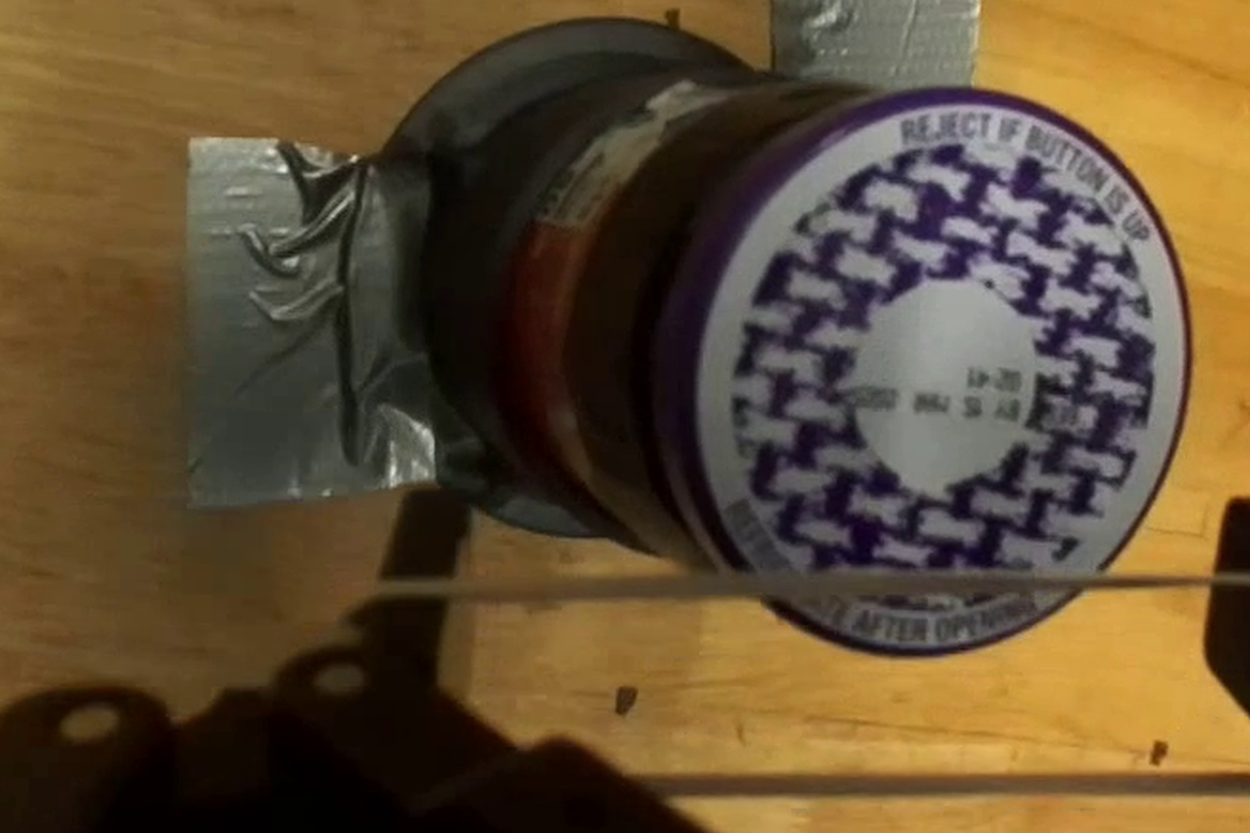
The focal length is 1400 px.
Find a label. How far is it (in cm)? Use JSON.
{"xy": [936, 405], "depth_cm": 16.6}
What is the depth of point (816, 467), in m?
0.165
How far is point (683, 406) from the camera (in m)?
0.166
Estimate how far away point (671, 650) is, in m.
0.300
